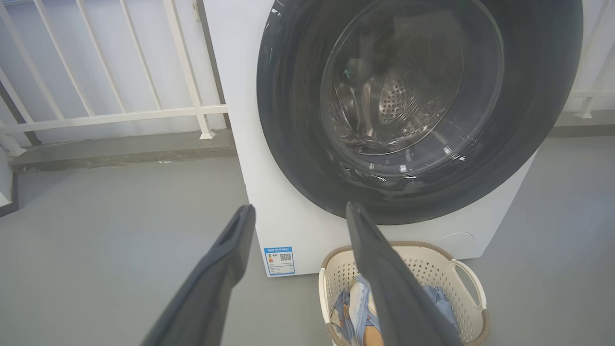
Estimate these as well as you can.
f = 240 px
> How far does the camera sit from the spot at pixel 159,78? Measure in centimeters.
About 105.1 centimeters from the camera.
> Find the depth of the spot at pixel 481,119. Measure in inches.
Its depth is about 16.0 inches.
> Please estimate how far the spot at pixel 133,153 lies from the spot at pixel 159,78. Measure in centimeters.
Around 38.9 centimeters, point to point.
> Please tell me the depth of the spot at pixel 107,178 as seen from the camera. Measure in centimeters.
Depth: 109.2 centimeters.
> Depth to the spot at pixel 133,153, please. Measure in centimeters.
Depth: 113.5 centimeters.
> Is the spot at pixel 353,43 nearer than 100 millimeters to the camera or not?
no
